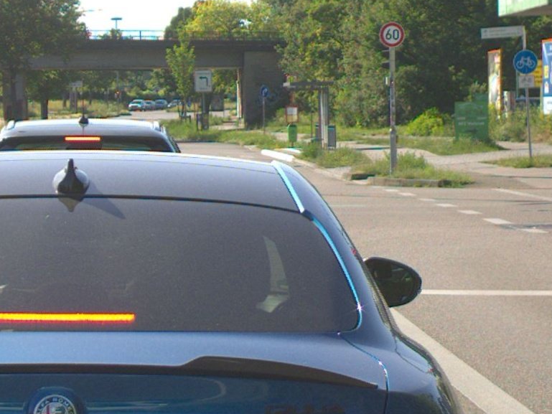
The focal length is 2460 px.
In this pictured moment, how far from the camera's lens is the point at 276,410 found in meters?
4.60

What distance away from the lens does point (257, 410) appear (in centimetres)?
459

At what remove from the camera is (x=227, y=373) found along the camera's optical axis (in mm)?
4747

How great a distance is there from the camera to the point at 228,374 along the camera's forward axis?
15.8 feet

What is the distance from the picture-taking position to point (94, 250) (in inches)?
201

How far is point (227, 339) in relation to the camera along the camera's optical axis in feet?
15.9

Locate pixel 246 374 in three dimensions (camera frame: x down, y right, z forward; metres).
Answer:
(0.32, -0.06, 4.77)

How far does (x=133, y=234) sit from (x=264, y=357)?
1.23 ft

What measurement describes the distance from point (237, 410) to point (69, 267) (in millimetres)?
416

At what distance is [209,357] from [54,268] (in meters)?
0.38

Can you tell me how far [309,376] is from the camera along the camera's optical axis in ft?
16.2

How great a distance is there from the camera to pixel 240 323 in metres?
5.13

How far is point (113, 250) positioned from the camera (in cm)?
507

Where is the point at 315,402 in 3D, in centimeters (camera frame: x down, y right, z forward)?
(37, 7, 467)

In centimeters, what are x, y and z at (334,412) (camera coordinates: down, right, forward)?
(38, 11, 462)
